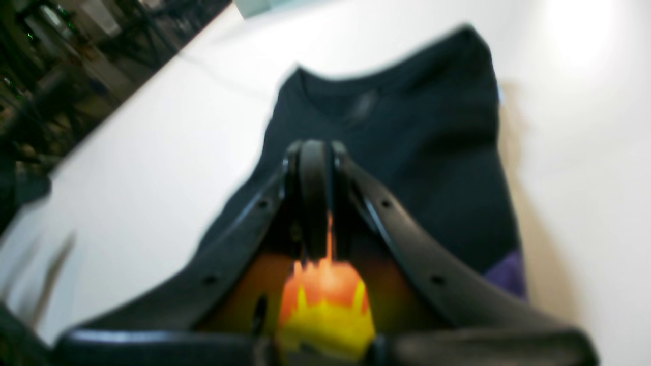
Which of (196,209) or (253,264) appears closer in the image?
(253,264)

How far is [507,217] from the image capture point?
0.538 ft

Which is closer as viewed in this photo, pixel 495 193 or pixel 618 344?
pixel 618 344

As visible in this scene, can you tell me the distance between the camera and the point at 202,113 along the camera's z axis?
0.450 m

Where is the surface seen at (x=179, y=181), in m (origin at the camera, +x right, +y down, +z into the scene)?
(-0.180, -0.003, 0.340)

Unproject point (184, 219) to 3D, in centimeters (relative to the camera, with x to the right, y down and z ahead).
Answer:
(-14.7, 3.7, 28.8)

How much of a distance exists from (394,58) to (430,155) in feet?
0.626

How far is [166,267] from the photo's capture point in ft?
0.828

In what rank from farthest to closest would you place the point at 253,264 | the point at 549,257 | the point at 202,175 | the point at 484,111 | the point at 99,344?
the point at 202,175 → the point at 484,111 → the point at 549,257 → the point at 253,264 → the point at 99,344

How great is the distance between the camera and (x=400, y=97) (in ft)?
0.867

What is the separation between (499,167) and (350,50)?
285 mm

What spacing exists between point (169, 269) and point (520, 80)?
350mm

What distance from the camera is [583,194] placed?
6.38 inches

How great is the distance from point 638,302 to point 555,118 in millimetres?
131

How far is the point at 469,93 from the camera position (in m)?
0.234

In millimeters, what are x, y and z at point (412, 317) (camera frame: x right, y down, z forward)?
(19, 29, 60)

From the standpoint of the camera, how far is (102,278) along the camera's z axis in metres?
0.274

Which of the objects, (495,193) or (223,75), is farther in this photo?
(223,75)

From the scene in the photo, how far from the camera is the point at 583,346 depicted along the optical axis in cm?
3.7

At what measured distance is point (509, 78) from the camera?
244 millimetres

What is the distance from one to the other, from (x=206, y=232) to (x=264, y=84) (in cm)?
26.3

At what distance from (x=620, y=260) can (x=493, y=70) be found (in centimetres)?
17.5

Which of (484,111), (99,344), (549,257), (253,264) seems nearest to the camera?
(99,344)
